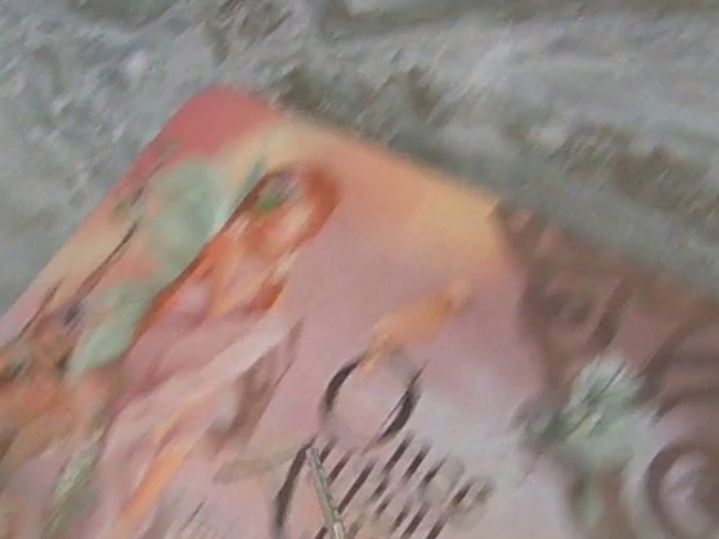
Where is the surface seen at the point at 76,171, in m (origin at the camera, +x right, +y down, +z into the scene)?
(-0.158, -0.054, 0.419)

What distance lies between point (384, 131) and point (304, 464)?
19.7cm

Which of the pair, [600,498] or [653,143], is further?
[653,143]

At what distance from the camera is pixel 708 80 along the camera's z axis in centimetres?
31.2

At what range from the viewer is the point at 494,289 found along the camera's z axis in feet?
0.677

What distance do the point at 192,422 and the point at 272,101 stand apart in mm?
217

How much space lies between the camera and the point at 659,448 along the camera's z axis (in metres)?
0.173

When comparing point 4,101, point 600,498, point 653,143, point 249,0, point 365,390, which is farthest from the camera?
point 4,101

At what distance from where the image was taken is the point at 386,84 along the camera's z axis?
370 mm

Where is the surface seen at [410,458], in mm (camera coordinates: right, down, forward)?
(14, 50, 192)

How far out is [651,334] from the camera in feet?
0.610

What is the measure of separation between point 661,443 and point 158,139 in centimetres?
20.0

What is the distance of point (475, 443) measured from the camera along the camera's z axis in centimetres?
18.8

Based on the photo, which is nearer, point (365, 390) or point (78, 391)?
point (365, 390)

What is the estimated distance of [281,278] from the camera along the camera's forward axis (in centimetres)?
23.2

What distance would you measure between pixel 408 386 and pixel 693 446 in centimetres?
7.3

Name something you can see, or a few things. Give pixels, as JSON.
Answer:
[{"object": "key", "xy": [334, 524]}]

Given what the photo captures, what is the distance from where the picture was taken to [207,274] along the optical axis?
242mm
